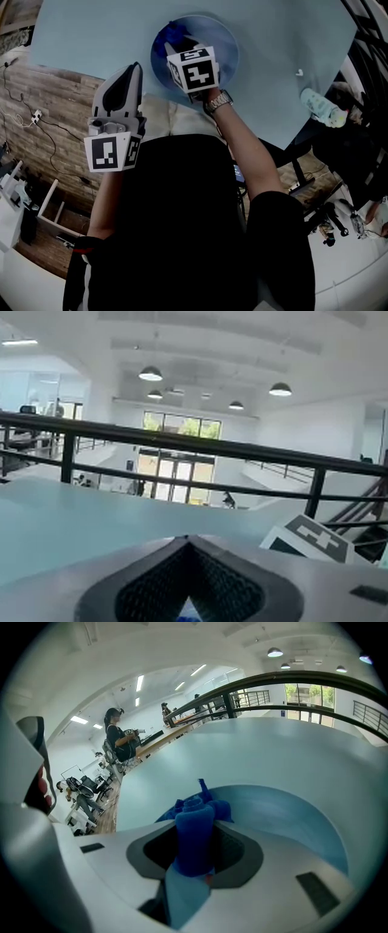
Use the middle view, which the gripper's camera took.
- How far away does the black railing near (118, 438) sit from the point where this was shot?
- 0.92 meters
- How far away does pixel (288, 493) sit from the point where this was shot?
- 1.15 meters
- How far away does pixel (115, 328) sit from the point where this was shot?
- 3.98 meters
